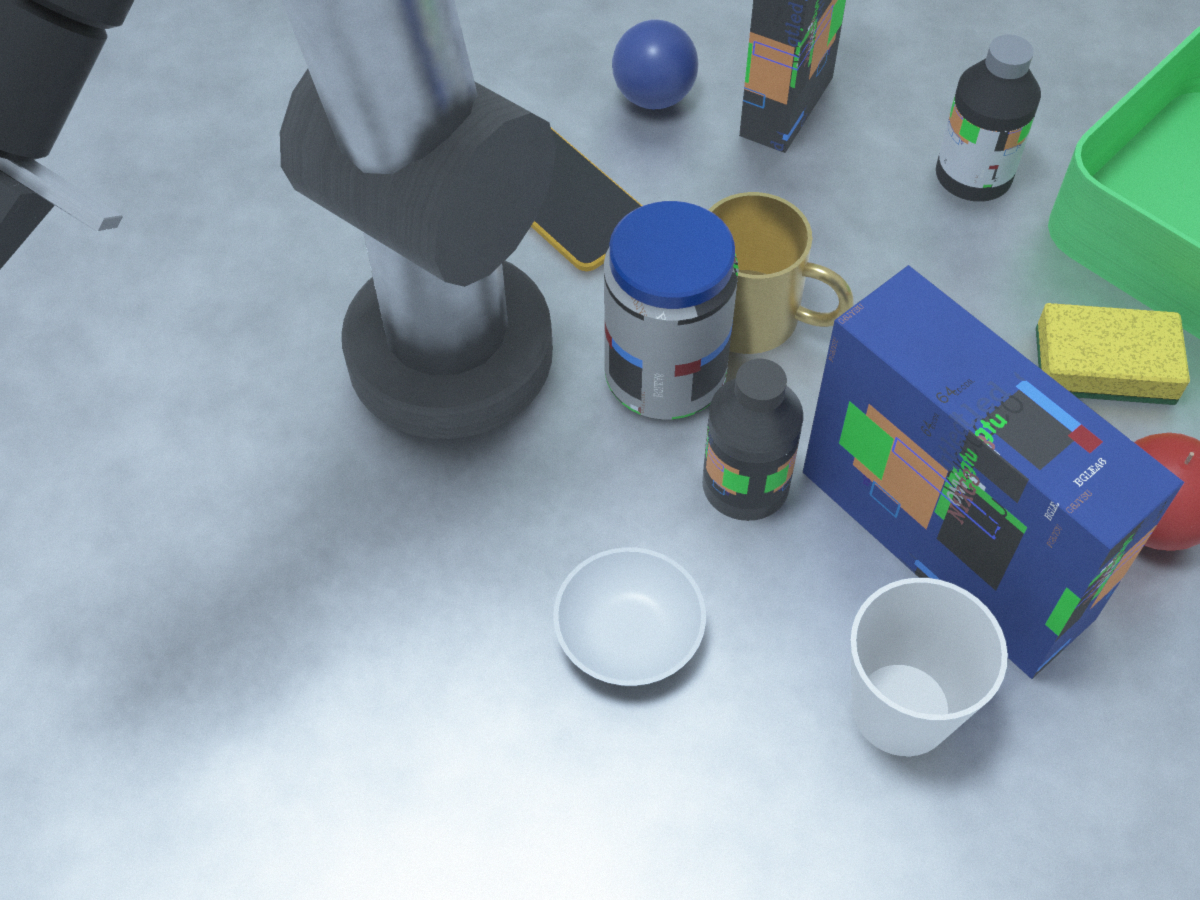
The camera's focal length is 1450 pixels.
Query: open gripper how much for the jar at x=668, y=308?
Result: 0.081 m
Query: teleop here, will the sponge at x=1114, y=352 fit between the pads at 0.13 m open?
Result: yes
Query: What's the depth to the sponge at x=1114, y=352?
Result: 0.977 m
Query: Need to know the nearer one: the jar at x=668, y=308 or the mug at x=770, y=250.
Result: the jar
